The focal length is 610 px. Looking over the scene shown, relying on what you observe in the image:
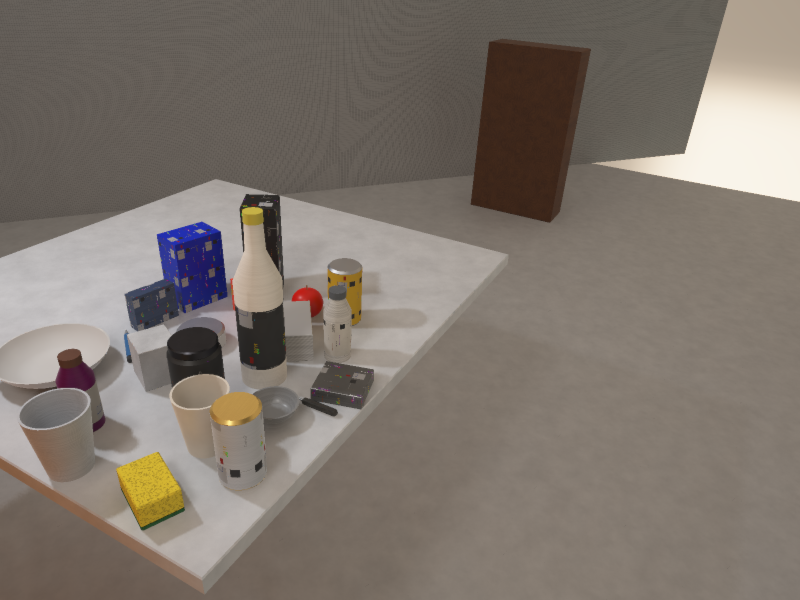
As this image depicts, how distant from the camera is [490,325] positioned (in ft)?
8.881

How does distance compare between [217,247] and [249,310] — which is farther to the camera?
[217,247]

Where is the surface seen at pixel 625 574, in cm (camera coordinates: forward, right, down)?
(163.2, 60.7, 73.8)

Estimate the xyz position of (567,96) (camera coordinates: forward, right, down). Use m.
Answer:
(3.442, 0.951, -1.155)

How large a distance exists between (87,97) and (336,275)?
2.868 meters

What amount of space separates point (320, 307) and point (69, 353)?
1.518ft

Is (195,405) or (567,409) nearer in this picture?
(195,405)

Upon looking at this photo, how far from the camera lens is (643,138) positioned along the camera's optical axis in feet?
16.790

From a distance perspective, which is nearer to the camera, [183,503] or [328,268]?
[183,503]

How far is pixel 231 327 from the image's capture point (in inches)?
45.95

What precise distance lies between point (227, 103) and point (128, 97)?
538 mm

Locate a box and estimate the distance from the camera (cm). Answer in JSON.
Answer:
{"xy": [151, 304], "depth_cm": 113.6}

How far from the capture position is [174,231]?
1.181 m

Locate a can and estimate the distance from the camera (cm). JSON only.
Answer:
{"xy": [239, 440], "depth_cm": 77.2}

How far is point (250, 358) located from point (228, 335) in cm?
18.5

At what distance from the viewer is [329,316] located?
1.039 m

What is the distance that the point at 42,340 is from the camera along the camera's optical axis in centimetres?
106.3

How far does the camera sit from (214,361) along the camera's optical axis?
89.0 cm

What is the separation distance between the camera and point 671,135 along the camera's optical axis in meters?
5.237
